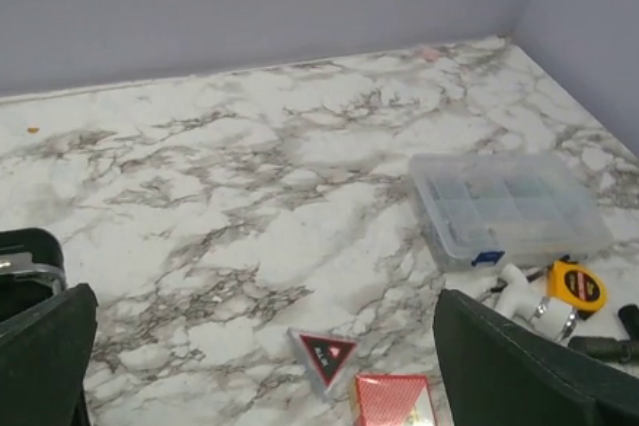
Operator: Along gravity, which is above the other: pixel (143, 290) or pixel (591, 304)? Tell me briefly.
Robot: It's pixel (591, 304).
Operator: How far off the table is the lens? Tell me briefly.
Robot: It's 44.5 centimeters up.
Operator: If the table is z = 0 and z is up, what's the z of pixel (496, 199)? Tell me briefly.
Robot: Its height is 3.0 centimeters.
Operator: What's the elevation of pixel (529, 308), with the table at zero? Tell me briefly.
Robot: Its height is 2.3 centimeters.
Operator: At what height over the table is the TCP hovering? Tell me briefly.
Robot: I'd estimate 31.8 centimeters.
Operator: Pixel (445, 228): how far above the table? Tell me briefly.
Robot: Its height is 3.8 centimeters.
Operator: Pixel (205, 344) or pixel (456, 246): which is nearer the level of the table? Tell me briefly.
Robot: It's pixel (205, 344).
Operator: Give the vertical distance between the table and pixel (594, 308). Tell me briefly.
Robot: It's 1.9 centimeters up.
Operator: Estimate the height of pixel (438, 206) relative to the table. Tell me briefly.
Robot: Its height is 3.7 centimeters.
